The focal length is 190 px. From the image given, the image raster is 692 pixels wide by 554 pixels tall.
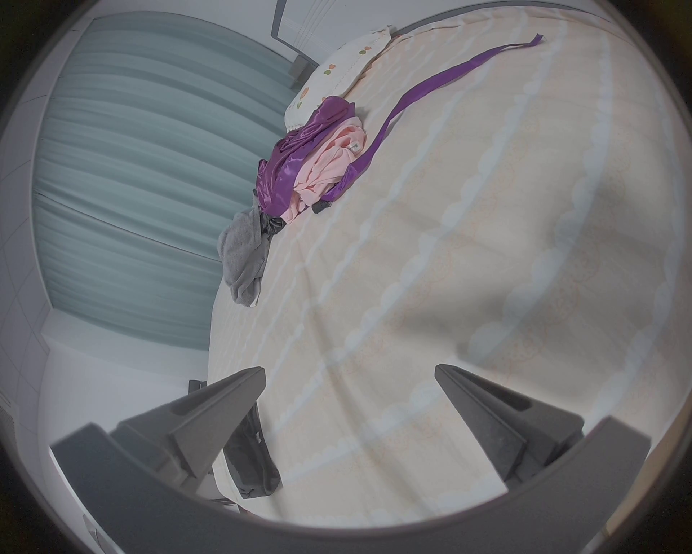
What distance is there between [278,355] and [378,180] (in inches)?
11.55

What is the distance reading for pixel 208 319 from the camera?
6.193 feet

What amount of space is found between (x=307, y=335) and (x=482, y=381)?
0.667 feet

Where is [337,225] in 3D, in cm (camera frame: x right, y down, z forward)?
(-1.0, -7.0, 24.5)

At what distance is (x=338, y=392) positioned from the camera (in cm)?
16.7

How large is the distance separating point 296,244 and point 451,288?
0.277 meters

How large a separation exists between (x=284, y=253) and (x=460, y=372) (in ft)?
1.169

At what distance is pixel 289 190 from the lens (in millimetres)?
318

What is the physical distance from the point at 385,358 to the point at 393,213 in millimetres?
133

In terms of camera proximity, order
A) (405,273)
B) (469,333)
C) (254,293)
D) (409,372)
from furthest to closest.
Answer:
(254,293) > (405,273) > (409,372) > (469,333)

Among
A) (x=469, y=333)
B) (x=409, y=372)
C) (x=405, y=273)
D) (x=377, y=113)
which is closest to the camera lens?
(x=469, y=333)

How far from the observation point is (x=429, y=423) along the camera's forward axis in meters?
0.100

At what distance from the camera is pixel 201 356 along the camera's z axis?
2112 mm

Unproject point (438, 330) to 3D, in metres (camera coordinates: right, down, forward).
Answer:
(0.064, 0.037, 0.118)

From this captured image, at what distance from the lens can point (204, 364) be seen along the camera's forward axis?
6.807 ft

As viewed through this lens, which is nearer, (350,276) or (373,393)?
(373,393)

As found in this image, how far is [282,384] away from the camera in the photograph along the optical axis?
0.828 feet

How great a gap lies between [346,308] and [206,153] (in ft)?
5.154

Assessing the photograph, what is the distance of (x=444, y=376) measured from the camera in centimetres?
7.8

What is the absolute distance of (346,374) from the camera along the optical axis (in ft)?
0.550

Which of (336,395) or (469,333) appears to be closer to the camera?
(469,333)

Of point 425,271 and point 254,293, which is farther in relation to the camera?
point 254,293

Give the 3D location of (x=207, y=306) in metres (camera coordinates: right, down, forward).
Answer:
(-1.540, 0.326, 1.781)
